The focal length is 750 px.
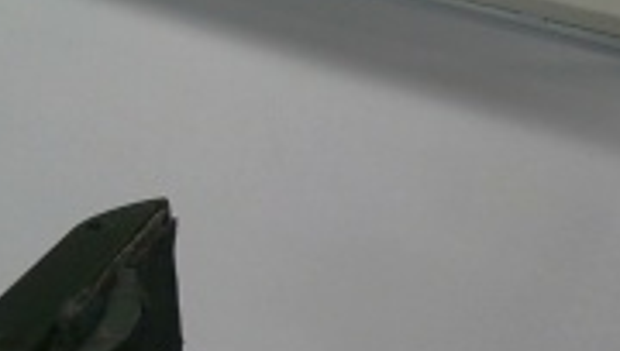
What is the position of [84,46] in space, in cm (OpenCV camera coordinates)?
(-10.0, -5.8, 34.9)

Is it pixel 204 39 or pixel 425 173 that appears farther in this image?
pixel 204 39

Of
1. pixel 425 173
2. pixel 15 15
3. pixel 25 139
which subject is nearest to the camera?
pixel 425 173

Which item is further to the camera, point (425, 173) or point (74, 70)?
point (74, 70)

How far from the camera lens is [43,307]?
73 millimetres

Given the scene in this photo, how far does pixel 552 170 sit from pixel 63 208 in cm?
18.1

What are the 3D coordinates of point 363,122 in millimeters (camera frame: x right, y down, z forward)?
(20, -19, 276)

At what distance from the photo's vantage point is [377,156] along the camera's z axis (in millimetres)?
265

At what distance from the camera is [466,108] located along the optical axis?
265mm

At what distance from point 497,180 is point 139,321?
0.182m

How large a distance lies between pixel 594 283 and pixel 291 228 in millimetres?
101

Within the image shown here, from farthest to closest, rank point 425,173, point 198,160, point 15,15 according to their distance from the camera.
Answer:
point 15,15 > point 198,160 > point 425,173

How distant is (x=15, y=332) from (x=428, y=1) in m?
0.258

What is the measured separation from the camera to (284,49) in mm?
311

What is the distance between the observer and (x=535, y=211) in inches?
9.20

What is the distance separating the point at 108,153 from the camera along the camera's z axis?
1.000 ft

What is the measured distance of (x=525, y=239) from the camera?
0.751ft

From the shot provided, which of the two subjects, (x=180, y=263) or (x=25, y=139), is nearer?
(x=180, y=263)

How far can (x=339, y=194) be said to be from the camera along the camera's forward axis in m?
0.260

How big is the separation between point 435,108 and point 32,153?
0.165 meters

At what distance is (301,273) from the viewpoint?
24.6 centimetres

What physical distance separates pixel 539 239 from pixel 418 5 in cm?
12.0

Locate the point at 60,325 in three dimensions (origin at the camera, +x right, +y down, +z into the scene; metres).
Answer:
(-0.023, 0.014, 0.071)
